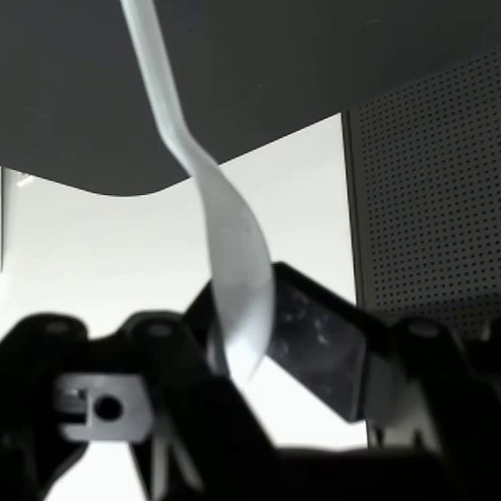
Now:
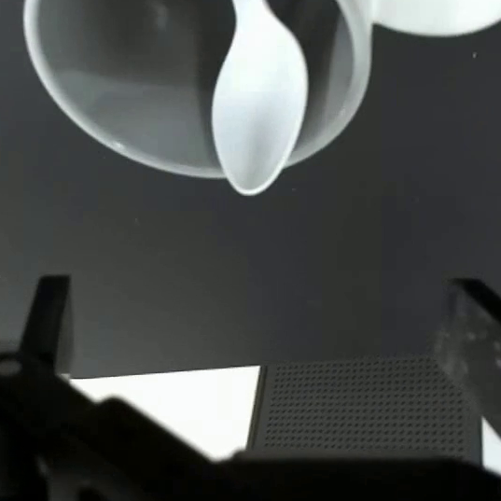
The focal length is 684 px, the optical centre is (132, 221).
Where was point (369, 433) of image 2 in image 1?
[472, 154]
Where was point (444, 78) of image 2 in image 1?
out of view
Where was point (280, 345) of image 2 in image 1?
[349, 84]
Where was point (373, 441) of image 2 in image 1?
[478, 161]
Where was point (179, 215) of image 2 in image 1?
out of view
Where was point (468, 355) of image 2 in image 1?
on the gripper
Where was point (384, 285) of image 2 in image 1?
out of view
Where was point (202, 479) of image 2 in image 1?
on the gripper
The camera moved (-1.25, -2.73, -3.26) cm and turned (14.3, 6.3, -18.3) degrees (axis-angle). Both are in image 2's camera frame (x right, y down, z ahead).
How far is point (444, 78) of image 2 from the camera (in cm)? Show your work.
Same point in image 1: out of view, so can't triangulate
Depth ≈ 30.6 cm
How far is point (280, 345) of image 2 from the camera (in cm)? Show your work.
Same point in image 1: (349, 84)
Lens distortion: small
With the camera's turn undone = (349, 84) rotated by (-14.3, -6.3, 18.3) degrees = (272, 316)
Shift in y = 316 − 345 = -29 px
Pixels from centre = 316 − 221 = 95 px
Depth = (focal length × move down − pixels from centre × move ahead) ÷ shift = (684 × (-2.73) − 95 × (-3.26)) ÷ (-29) = (-1867.32 − (-309.7)) ÷ (-29) = -1557.62 ÷ (-29) = 53.7 cm
